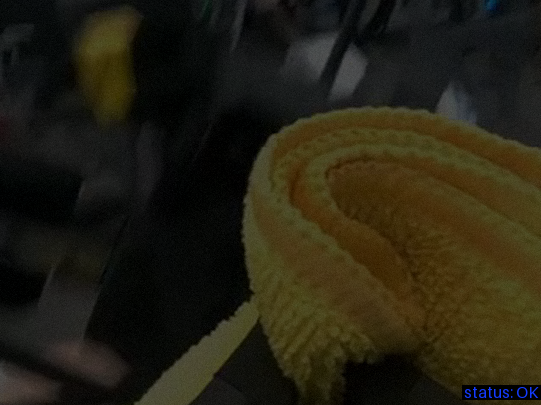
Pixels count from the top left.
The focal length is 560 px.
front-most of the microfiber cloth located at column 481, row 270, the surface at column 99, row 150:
The microfiber cloth located at column 481, row 270.
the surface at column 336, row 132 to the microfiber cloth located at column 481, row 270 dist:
1.4 in.
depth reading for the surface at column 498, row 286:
3.1 in.
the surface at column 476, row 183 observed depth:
3.7 in.
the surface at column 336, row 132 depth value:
4.0 in.
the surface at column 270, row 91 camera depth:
7.7 in.
